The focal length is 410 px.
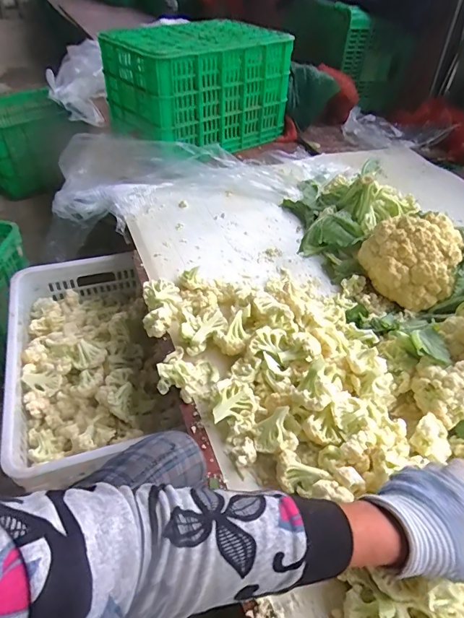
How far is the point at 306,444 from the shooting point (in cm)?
58.2

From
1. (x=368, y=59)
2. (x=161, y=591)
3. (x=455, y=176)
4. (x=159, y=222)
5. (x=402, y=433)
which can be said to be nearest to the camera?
(x=161, y=591)

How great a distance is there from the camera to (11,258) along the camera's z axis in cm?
101.5

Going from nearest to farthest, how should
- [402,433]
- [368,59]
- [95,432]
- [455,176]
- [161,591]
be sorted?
[161,591] < [402,433] < [95,432] < [455,176] < [368,59]

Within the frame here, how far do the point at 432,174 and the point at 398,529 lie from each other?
1.01 meters

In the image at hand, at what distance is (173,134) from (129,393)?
2.378 ft

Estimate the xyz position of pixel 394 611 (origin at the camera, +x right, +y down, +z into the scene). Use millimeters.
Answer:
(159, 297, 400)

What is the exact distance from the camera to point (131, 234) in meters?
0.90

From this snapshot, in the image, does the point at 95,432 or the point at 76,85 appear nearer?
the point at 95,432

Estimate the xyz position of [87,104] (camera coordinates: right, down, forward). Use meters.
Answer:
(-0.491, -0.695, 1.383)

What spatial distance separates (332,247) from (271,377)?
0.38 metres

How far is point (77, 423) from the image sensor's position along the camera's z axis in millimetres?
724

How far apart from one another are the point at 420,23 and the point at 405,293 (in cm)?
98.9

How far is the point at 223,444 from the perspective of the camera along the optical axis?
574 mm

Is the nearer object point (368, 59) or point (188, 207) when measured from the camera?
point (188, 207)

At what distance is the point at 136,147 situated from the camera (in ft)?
3.35

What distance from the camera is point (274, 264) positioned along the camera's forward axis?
0.87 m

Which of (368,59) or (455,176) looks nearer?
(455,176)

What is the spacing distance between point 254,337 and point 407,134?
97.5cm

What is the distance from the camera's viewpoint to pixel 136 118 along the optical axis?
1.10m

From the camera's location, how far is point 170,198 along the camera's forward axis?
40.25 inches

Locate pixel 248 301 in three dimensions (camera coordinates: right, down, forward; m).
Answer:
(0.028, -0.013, 0.701)

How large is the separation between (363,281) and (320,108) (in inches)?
27.64
